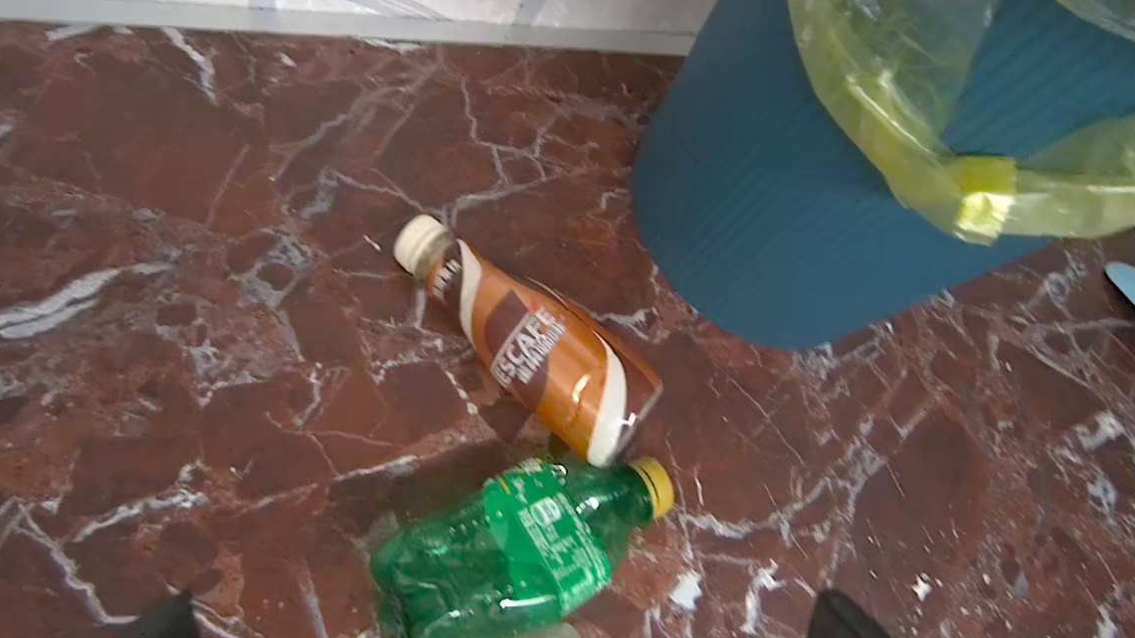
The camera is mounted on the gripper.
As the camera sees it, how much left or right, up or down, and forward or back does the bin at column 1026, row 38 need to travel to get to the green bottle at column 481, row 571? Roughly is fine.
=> left 0.19 m, down 0.20 m and forward 0.08 m
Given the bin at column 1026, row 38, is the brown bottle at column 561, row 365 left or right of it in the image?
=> left
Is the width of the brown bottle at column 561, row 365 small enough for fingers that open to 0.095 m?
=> yep
